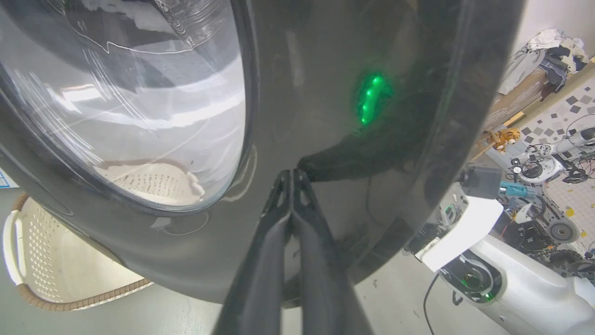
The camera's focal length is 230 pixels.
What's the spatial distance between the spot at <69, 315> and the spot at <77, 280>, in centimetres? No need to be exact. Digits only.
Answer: 6
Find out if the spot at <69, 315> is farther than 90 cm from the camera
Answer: no
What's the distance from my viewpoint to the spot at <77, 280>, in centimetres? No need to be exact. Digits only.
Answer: 42
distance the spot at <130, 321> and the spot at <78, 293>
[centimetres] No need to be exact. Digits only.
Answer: 11
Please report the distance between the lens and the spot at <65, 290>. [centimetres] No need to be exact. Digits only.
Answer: 40
